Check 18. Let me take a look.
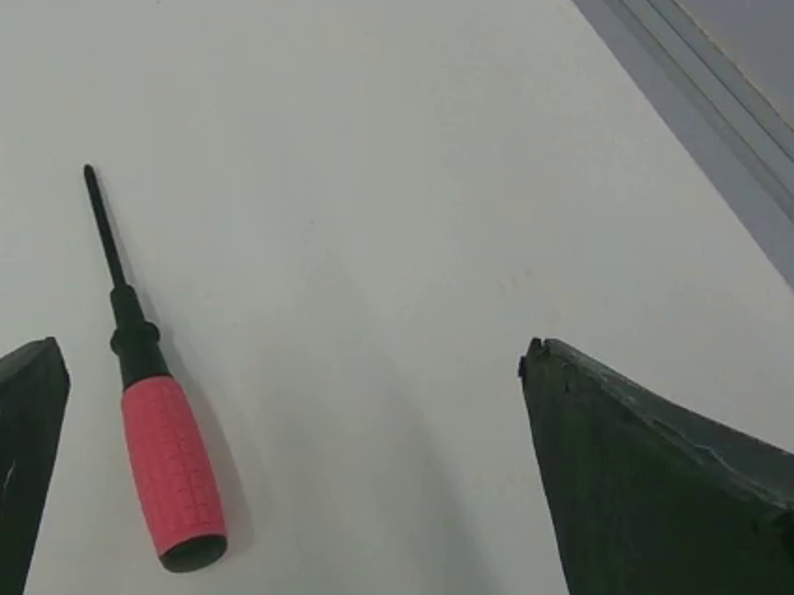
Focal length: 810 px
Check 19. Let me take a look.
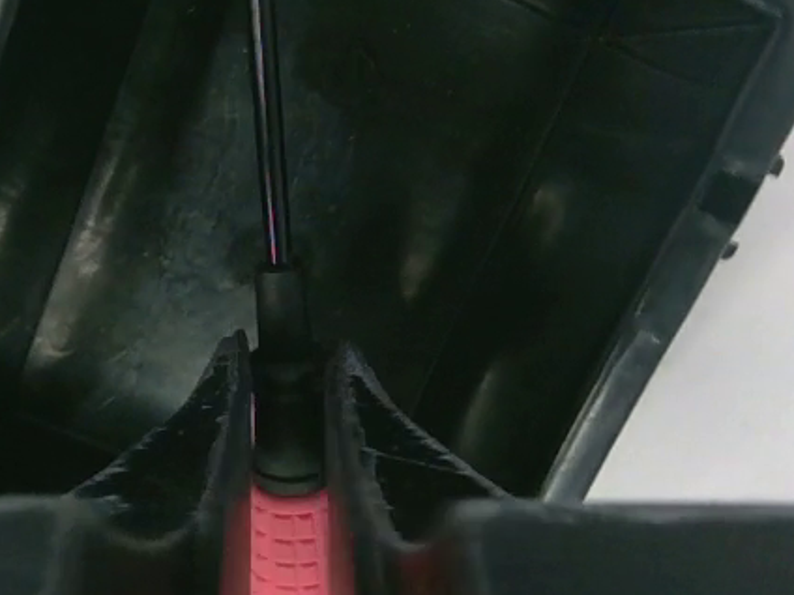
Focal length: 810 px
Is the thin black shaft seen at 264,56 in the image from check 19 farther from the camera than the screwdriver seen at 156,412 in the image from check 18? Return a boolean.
False
